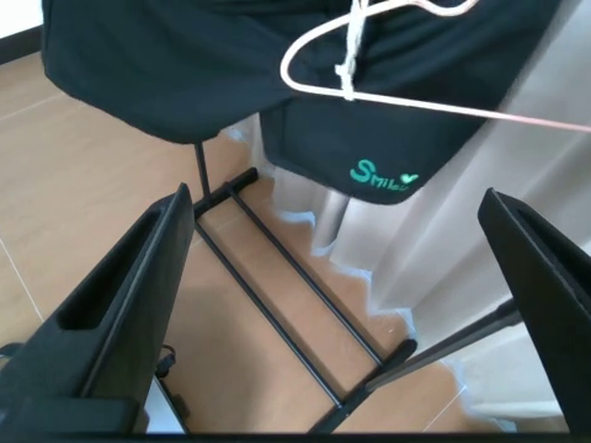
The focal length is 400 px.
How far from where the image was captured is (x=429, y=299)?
1078mm

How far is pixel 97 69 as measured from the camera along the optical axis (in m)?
0.488

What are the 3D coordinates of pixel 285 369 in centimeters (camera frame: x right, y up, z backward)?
(-3.1, -42.5, -113.3)

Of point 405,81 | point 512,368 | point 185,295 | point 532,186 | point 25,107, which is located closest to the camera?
point 405,81

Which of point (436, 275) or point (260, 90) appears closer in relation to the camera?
point (260, 90)

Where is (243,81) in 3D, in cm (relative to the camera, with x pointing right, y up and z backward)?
(-6.4, 17.1, -48.8)

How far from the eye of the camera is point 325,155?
599mm

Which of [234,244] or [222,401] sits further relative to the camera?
[234,244]

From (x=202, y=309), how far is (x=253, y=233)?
0.297 m

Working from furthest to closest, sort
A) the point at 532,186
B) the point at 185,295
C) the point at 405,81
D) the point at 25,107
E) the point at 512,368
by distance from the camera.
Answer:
the point at 25,107 > the point at 185,295 > the point at 512,368 > the point at 532,186 > the point at 405,81

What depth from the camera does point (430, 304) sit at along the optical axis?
3.504ft

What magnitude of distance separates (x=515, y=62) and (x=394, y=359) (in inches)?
36.17

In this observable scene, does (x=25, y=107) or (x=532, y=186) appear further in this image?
(x=25, y=107)

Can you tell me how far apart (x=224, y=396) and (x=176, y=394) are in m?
0.128

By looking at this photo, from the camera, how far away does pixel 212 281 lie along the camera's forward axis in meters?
1.241

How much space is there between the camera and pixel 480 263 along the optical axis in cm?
80.3

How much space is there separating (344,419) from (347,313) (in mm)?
304

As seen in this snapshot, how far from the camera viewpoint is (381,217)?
97.0 cm

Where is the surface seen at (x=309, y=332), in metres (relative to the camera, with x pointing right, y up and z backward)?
(0.042, -0.335, -1.190)

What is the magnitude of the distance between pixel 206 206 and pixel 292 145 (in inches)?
31.16

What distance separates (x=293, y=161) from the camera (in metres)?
0.639

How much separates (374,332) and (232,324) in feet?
1.424

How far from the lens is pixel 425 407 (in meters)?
1.122
